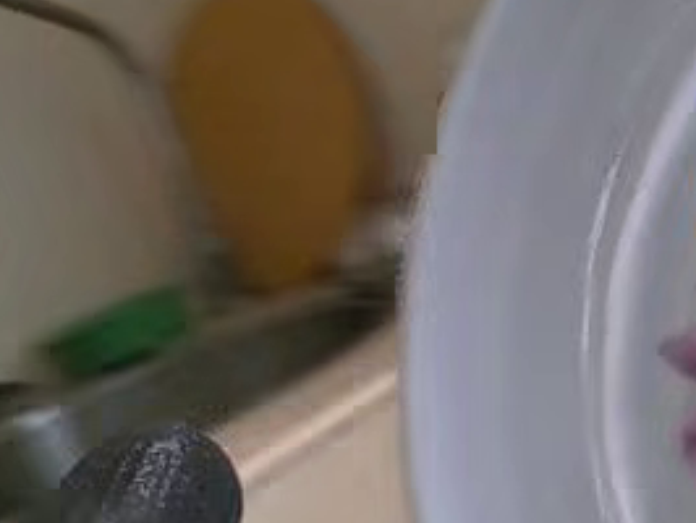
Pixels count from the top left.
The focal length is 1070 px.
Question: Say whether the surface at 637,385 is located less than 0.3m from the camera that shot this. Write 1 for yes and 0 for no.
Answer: 1

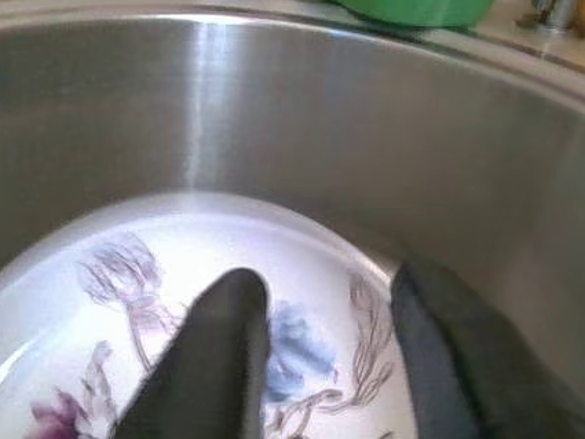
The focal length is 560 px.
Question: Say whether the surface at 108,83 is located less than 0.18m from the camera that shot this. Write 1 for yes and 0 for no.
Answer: 0

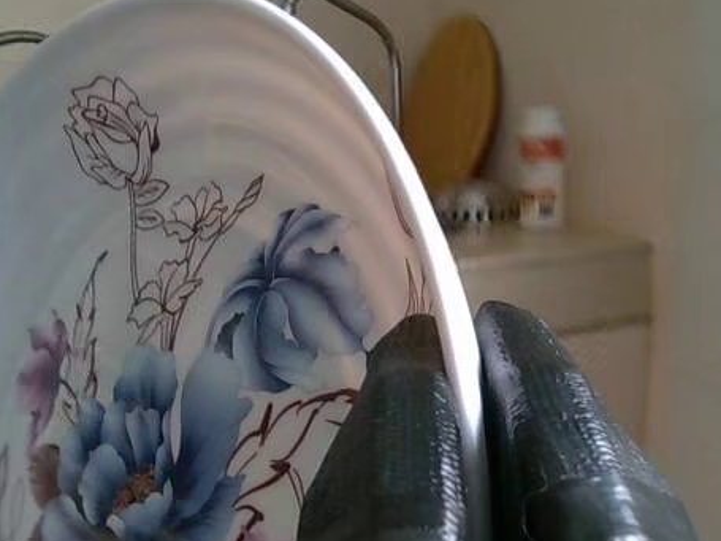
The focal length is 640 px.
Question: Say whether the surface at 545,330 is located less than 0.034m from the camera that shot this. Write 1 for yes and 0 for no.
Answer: 0

